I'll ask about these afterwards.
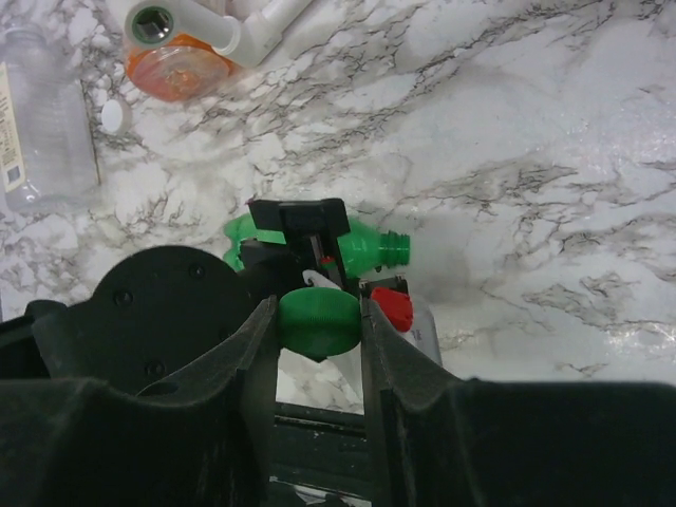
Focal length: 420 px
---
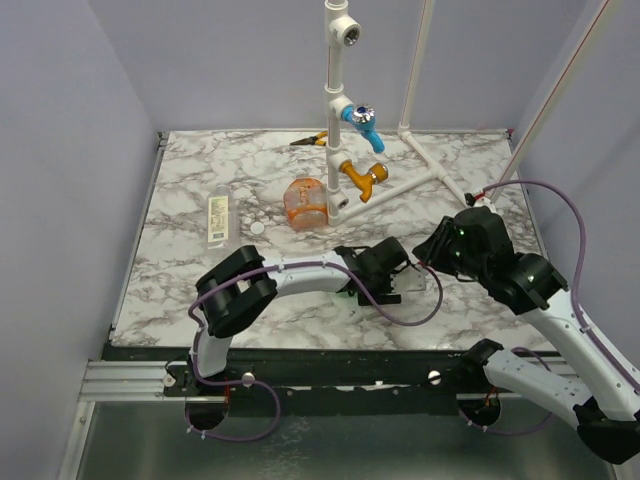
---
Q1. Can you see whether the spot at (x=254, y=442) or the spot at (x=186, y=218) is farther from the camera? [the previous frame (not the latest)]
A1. The spot at (x=186, y=218)

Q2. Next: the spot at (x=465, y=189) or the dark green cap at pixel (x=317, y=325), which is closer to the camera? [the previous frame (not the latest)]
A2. The dark green cap at pixel (x=317, y=325)

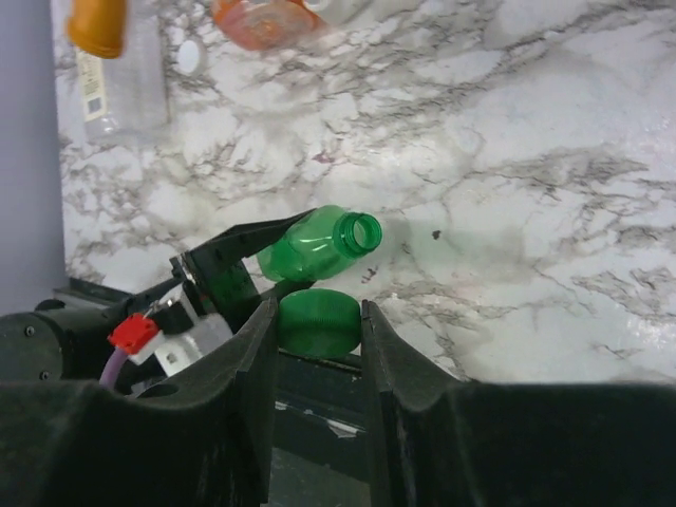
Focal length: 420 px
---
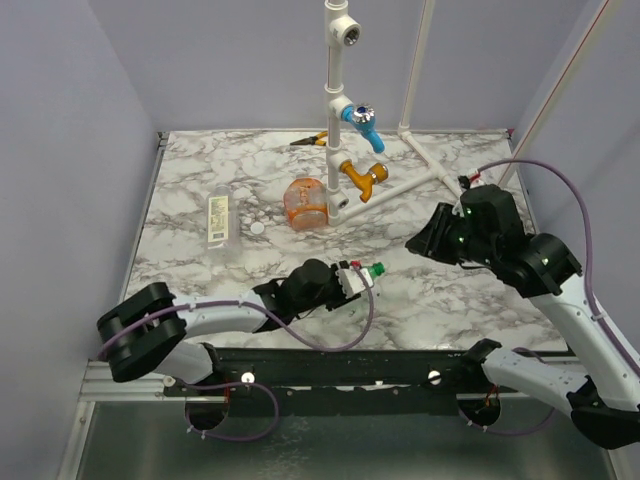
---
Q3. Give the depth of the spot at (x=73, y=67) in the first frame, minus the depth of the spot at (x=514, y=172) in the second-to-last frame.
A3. 18.0 cm

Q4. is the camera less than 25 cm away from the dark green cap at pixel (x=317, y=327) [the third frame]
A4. Yes

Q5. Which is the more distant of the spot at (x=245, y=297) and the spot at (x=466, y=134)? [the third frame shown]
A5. The spot at (x=466, y=134)

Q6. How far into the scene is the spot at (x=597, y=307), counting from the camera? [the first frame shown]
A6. 30.0 cm

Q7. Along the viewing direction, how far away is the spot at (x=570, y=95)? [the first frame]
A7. 29.6 cm

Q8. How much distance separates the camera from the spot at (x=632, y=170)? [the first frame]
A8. 28.4 cm

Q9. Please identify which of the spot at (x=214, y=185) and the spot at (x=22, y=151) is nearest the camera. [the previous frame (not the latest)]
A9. The spot at (x=214, y=185)

